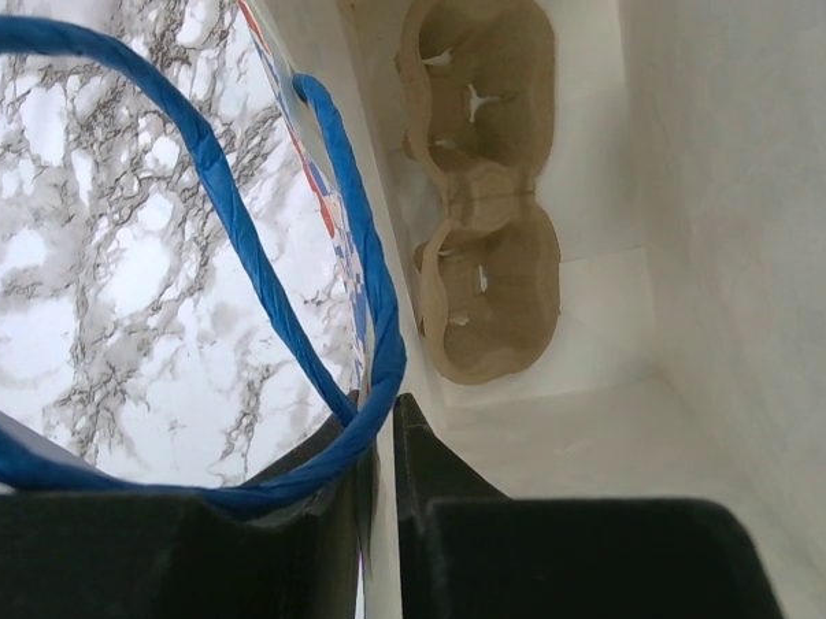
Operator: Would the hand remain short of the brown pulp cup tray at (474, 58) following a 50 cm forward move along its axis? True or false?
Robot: False
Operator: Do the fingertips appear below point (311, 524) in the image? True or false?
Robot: False.
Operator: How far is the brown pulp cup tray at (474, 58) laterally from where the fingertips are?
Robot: About 4.9 cm to the right, I think.
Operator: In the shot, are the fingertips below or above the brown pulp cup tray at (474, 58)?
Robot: The fingertips appear below the brown pulp cup tray at (474, 58) in the shot.
